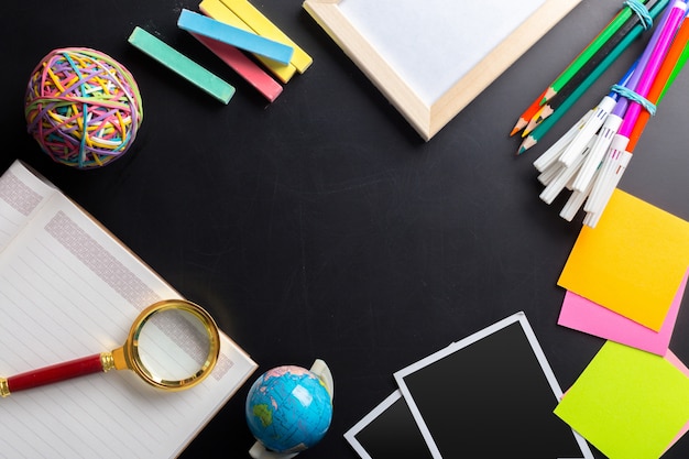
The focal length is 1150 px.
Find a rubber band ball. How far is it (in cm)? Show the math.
Pixel: (83, 107)
Endpoints: (48, 53), (115, 159)
Size in pixels = √((115 − 48)² + (159 − 53)²) = 125 px
Physical size ≈ 7.7 cm
Distance from the camera = focal length × physical size / size in pixels = 1150 × 7.7 / 125 = 70.8 cm
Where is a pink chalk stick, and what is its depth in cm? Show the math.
Pixel: (243, 66)
Endpoints: (193, 33), (279, 95)
Size in pixels = √((279 − 193)² + (95 − 33)²) = 106 px
Physical size ≈ 7.2 cm
Distance from the camera = focal length × physical size / size in pixels = 1150 × 7.2 / 106 = 78.1 cm
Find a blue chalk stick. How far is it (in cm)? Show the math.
Pixel: (234, 36)
Endpoints: (179, 17), (291, 56)
Size in pixels = √((291 − 179)² + (56 − 17)²) = 119 px
Physical size ≈ 7.9 cm
Distance from the camera = focal length × physical size / size in pixels = 1150 × 7.9 / 119 = 76.3 cm
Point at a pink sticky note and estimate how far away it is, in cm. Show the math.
Pixel: (619, 323)
Endpoints: (559, 316), (673, 328)
Size in pixels = √((673 − 559)² + (328 − 316)²) = 115 px
Physical size ≈ 8.0 cm
Distance from the camera = focal length × physical size / size in pixels = 1150 × 8.0 / 115 = 80.0 cm
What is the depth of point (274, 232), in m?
0.787
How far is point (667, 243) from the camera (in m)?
0.805
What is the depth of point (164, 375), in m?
0.759
